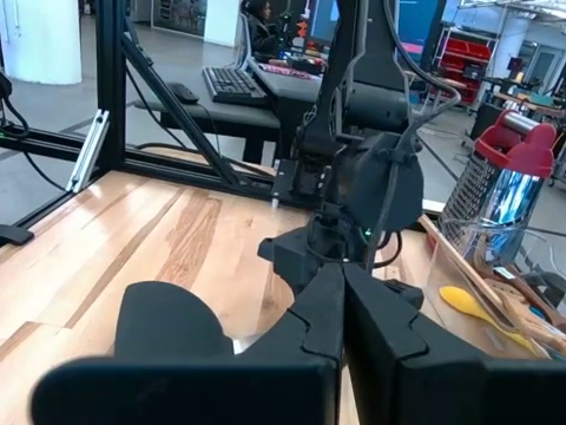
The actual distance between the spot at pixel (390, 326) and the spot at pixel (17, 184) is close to 2.61m.
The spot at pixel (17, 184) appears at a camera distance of 2.20m.
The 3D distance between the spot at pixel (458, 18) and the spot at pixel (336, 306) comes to 5.57m.
